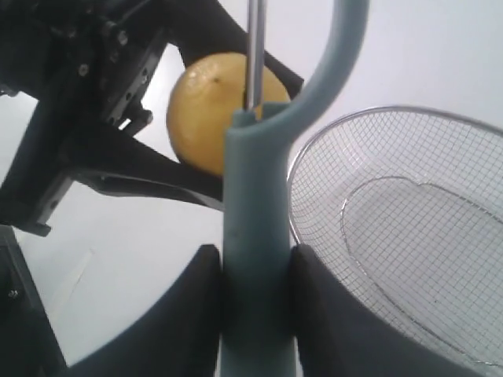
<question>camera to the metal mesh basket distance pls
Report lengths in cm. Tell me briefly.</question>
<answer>From where the picture was taken, the metal mesh basket is about 39.6 centimetres away.</answer>
